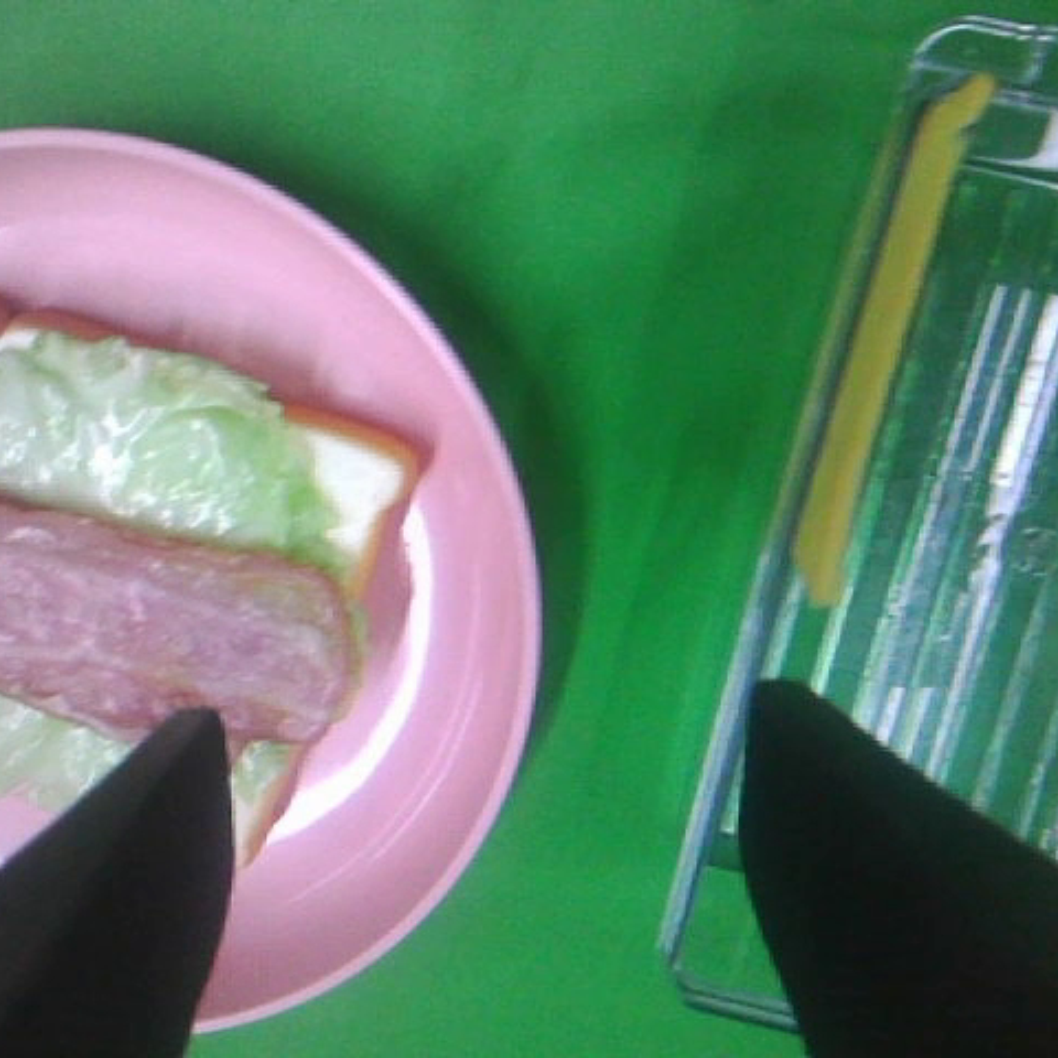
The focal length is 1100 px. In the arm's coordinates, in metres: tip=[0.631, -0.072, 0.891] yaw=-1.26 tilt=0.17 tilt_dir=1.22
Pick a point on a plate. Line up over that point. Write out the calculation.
Plate: pixel (144, 236)
Where the gripper would land: (526, 493)
Error right in the picture ~ -0.091 m
Error up in the picture ~ 0.050 m
Picture right, in the arm's axes = (cos(yaw), sin(yaw)) = (cos(-1.26), sin(-1.26)) = (0.306, -0.952)
Picture up, in the arm's axes = (-sin(yaw), cos(yaw)) = (0.952, 0.306)
Move = error right * picture right + error up * picture up = -0.091 * (0.306, -0.952) + 0.050 * (0.952, 0.306) = (0.020, 0.102) m
Target = tip + move = (0.631, -0.072) + (0.020, 0.102) = (0.651, 0.030) m
Distance to move = sqrt(0.020**2 + 0.102**2) = 0.104 m
Already lined up (within 0.02 m)? 0.104 >= 0.02, so no
